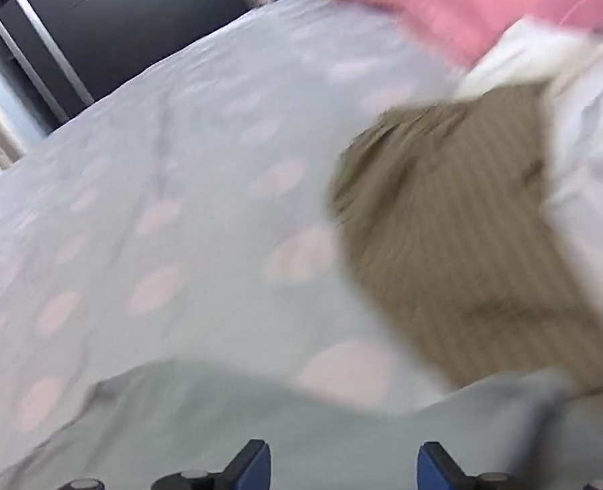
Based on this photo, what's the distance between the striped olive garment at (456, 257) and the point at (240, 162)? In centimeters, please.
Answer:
39.7 cm
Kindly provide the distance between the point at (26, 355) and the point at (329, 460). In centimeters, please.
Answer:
44.6 cm
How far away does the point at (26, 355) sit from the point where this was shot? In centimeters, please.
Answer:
55.4 cm
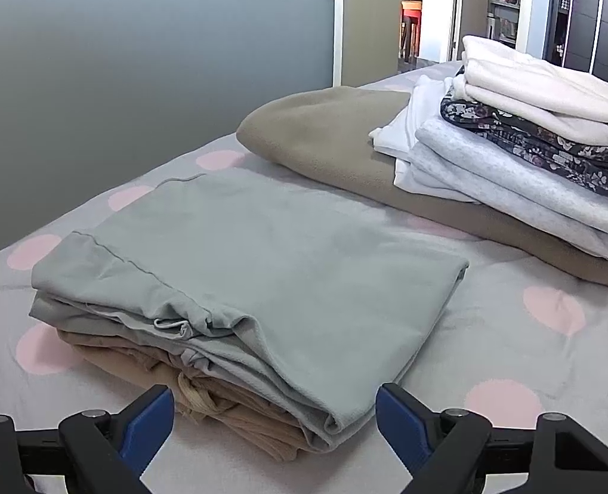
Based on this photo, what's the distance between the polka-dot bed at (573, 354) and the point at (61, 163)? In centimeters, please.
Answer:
136.1 cm
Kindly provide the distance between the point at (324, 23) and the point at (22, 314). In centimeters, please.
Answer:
190.1 cm
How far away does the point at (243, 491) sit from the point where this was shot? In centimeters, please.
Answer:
24.4 cm
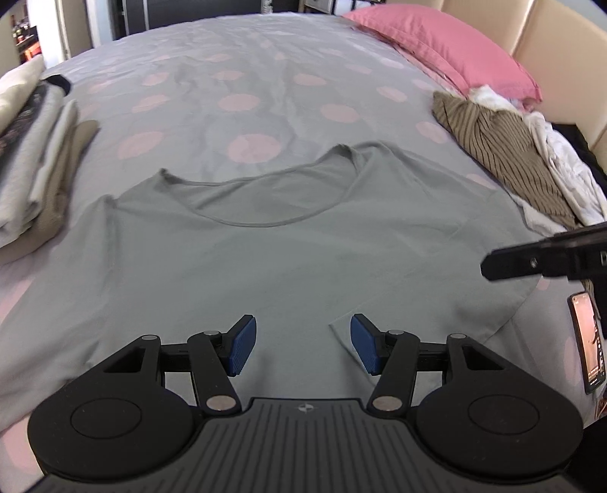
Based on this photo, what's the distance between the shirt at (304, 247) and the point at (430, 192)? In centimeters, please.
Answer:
20.3 cm
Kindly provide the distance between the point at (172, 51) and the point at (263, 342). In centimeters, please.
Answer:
84.7 cm
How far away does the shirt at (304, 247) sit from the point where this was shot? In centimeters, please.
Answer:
26.9 cm
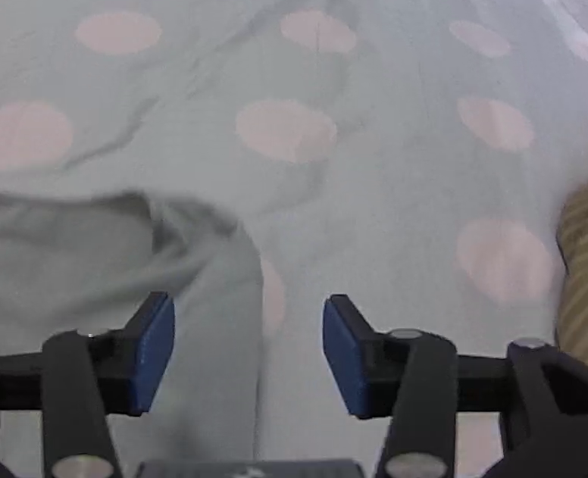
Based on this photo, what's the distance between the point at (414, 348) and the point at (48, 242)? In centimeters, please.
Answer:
25.2 cm
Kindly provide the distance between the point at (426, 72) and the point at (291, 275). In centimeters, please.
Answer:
26.3 cm
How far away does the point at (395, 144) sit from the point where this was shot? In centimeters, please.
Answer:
40.6 cm
